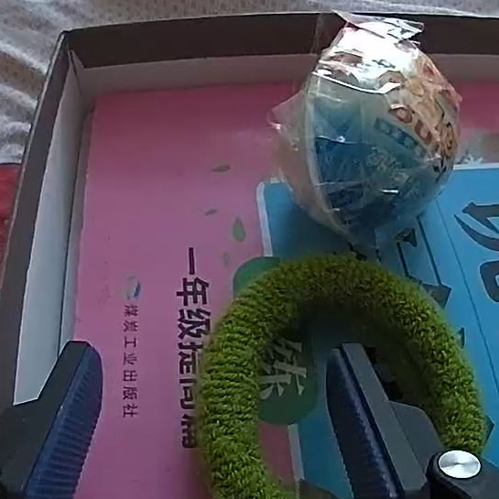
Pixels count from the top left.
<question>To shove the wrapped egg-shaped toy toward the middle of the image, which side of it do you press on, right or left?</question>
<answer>right</answer>
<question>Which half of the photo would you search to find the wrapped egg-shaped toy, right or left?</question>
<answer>right</answer>
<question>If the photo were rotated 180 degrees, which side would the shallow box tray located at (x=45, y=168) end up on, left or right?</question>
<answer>right</answer>
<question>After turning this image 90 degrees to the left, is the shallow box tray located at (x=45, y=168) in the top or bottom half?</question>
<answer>bottom</answer>
